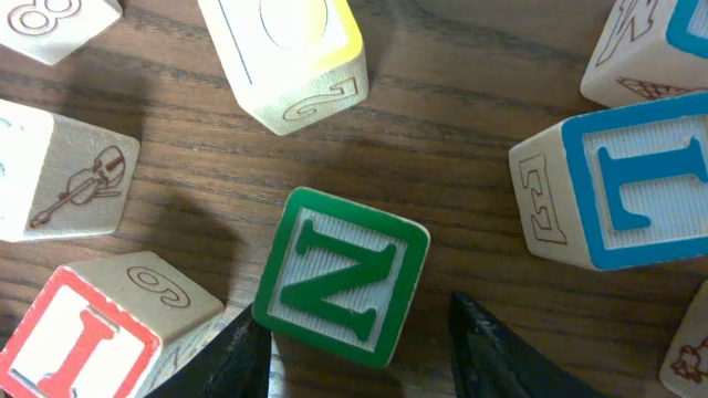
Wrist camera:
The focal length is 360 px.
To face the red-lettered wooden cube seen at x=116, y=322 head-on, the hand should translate 5 cm left and 2 cm up.
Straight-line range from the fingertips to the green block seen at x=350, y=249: 3 cm.
